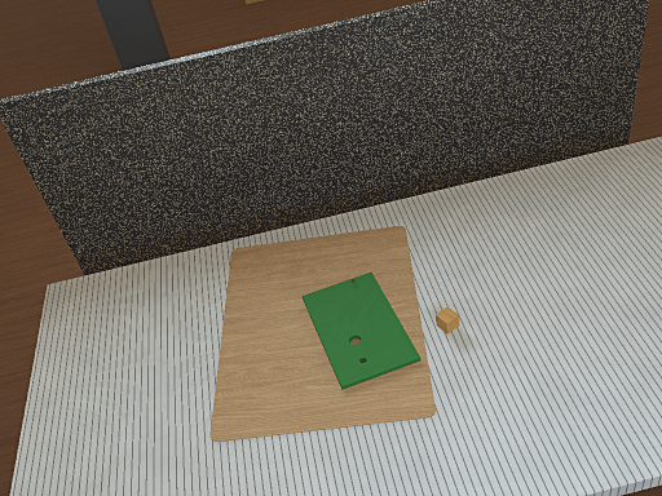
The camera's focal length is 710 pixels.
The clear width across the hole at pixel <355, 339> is 19 millimeters.
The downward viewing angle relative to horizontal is 41°.
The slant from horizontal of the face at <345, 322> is 0°.
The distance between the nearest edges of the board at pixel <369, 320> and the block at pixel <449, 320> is 50 millimeters.
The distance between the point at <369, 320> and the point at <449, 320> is 129 millimeters.
